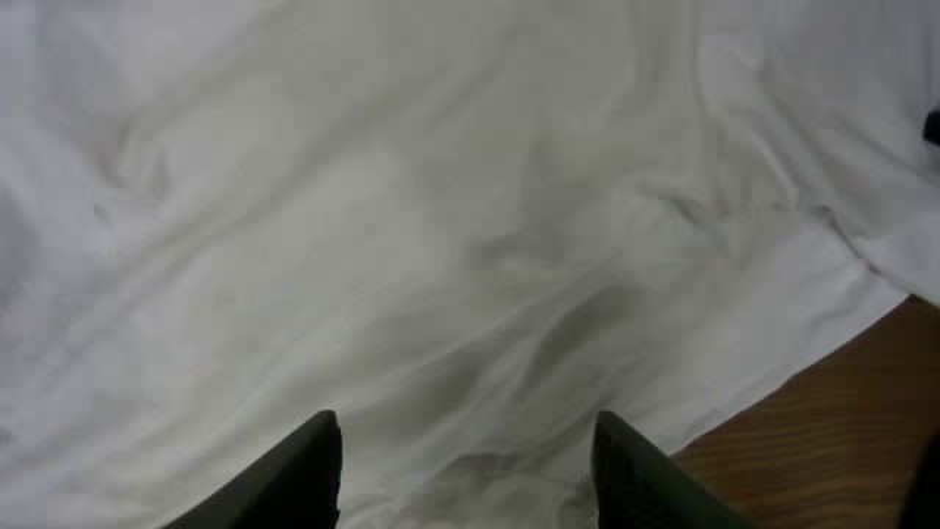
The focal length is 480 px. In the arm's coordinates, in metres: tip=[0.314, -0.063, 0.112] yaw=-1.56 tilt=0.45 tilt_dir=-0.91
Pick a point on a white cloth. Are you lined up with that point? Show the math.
White cloth: at (464, 221)
Where the gripper would land: (367, 290)
Error right in the picture ≈ 0.045 m
Error up in the picture ≈ 0.030 m
Picture right, in the arm's axes = (cos(yaw), sin(yaw)) = (cos(-1.56), sin(-1.56)) = (0.011, -1.000)
Picture up, in the arm's axes = (-sin(yaw), cos(yaw)) = (1.000, 0.011)
Move = error right * picture right + error up * picture up = 0.045 * (0.011, -1.000) + 0.030 * (1.000, 0.011) = (0.030, -0.045) m
Target = tip + move = (0.314, -0.063) + (0.030, -0.045) = (0.344, -0.108) m
Length of the move = sqrt(0.030^2 + (-0.045)^2) = 0.054 m
Lined up (within 0.02 m)? 0.054 >= 0.02, so no
